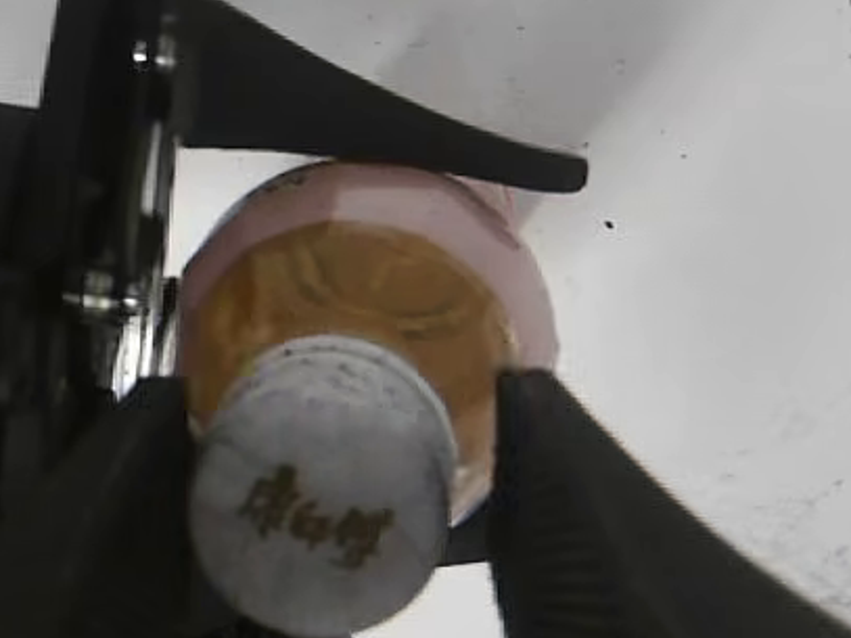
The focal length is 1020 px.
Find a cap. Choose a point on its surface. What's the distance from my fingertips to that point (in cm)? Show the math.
Where the fingertips would meet: at (346, 452), depth ~ 12.1 cm
Cap: at (331, 452), depth ~ 10.7 cm
Forward = object depth - fingertip depth = 10.7 - 12.1 = -1.4 cm
Right of the fingertips ~ -0.1 cm
Down from the fingertips ~ -0.3 cm
Straight-line distance = sqrt(forward**2 + right**2 + down**2) = sqrt((-1.4)**2 + (-0.1)**2 + (-0.3)**2) = 1.4 cm
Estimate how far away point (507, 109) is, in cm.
31.3
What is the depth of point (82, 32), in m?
0.160
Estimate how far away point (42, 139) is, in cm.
15.6
